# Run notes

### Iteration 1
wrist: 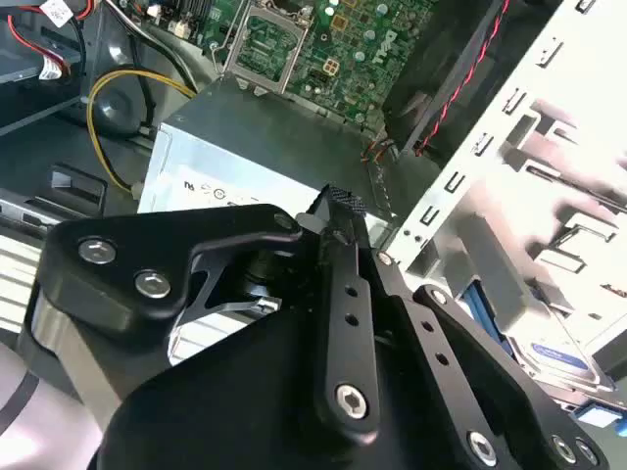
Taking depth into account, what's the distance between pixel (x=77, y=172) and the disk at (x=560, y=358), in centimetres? 39.4 centimeters.
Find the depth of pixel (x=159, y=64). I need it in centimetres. 32.1 centimeters.
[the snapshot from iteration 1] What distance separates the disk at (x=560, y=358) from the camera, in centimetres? 33.0 centimeters.

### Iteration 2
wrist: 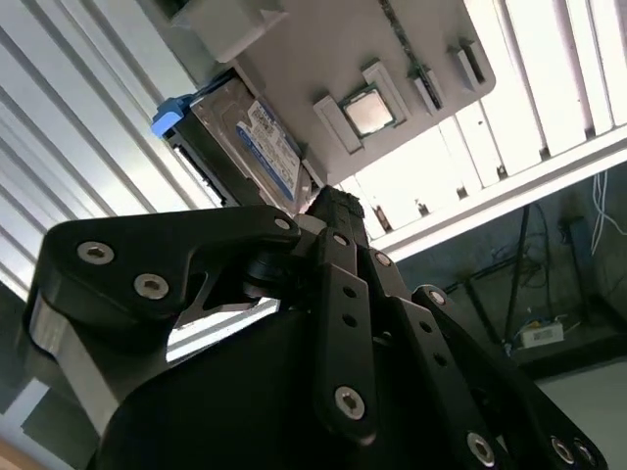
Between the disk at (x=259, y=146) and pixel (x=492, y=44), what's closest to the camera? The disk at (x=259, y=146).
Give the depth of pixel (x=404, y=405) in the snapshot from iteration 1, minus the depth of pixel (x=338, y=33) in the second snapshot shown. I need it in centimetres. -22.3 centimeters.
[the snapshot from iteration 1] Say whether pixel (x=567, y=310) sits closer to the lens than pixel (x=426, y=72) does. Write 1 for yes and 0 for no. 0
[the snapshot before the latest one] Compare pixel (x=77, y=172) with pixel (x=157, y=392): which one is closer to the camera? Pixel (x=157, y=392).
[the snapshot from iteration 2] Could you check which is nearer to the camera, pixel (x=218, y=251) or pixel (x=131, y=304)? Pixel (x=131, y=304).
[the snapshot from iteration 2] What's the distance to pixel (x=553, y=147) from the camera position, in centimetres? 35.1 centimeters.
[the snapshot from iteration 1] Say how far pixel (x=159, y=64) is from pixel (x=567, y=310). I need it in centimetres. 46.1 centimeters.
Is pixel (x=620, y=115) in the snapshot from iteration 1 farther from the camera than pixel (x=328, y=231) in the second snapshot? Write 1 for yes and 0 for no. 1
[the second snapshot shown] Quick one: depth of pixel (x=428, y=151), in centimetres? 35.7 centimeters.
